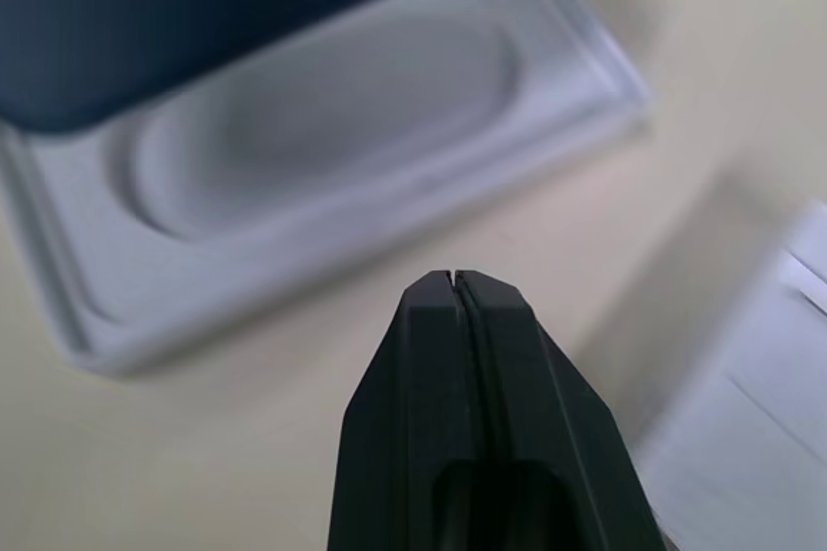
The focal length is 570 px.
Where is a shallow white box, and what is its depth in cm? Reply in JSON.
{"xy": [170, 219], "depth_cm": 16.4}
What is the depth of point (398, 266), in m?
0.17
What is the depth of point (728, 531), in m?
0.15
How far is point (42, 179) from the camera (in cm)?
16.4
